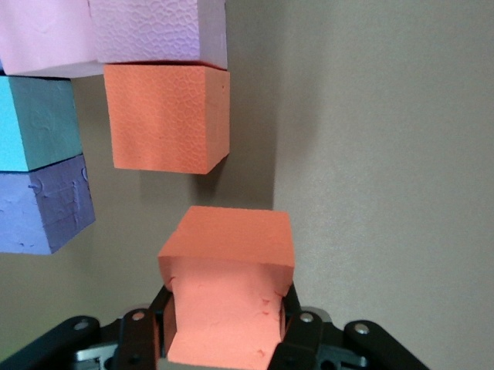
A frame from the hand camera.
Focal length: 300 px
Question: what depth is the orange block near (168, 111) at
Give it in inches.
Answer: About 6.5 in

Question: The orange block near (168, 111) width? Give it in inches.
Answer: About 3.0 in

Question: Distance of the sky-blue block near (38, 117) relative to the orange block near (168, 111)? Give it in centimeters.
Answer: About 10.5 cm

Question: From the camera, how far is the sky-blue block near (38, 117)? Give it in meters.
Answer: About 0.202 m

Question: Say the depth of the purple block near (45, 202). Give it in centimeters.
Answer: About 21.0 cm

